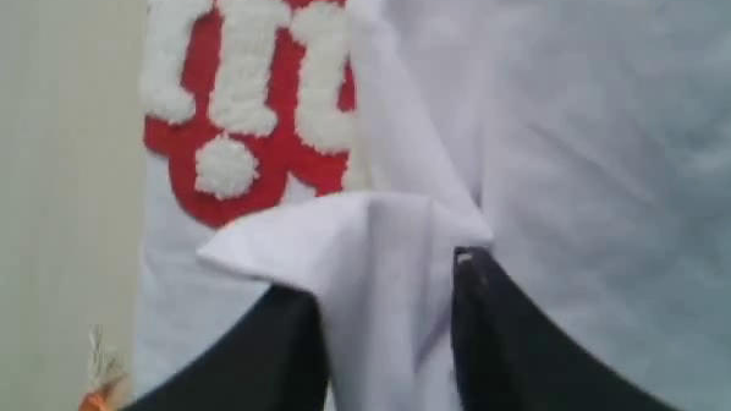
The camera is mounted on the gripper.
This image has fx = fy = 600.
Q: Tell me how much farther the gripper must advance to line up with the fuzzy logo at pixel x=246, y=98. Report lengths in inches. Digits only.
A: 3.2
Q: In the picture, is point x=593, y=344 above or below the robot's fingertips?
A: below
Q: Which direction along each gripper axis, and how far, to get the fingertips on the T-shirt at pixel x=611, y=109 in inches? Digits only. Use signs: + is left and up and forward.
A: (-1.8, +1.2, +0.8)
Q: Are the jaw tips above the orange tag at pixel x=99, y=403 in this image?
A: yes
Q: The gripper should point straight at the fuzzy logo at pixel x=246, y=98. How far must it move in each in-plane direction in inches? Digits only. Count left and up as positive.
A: (+1.8, +0.6)
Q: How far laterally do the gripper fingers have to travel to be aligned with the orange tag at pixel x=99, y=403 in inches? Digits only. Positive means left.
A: +4.8
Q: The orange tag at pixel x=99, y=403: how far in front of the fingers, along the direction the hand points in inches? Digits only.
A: 3.7
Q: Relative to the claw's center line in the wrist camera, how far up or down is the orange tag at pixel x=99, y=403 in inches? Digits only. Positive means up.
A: -4.8
